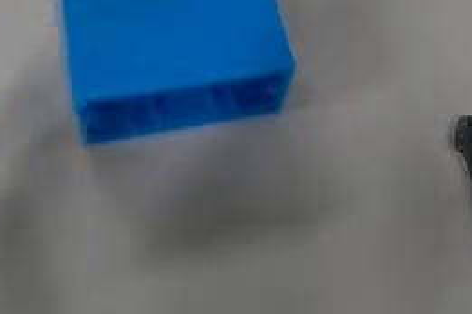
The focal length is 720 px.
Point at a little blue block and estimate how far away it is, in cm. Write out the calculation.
Pixel: (174, 49)
Endpoints: (66, 65), (285, 26)
Size in pixels = sqrt((285 - 66)**2 + (65 - 26)**2) = 222 px
Physical size ~ 3.2 cm
Distance from the camera = focal length * physical size / size in pixels = 720 * 3.2 / 222 = 10.4 cm
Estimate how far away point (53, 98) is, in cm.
11.9
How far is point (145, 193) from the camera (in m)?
0.11
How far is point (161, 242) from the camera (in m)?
0.11
